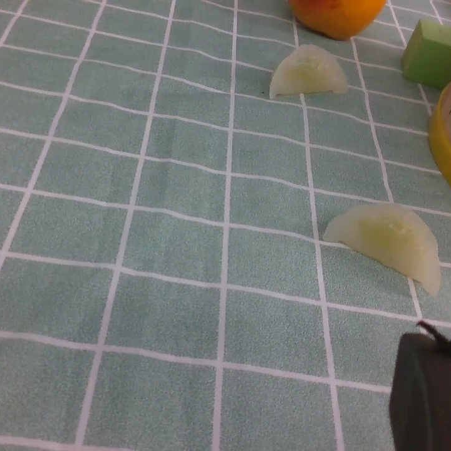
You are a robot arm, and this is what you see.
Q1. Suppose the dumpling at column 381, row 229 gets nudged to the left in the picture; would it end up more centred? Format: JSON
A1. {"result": "yes"}

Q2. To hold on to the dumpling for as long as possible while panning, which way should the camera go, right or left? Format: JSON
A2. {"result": "right"}

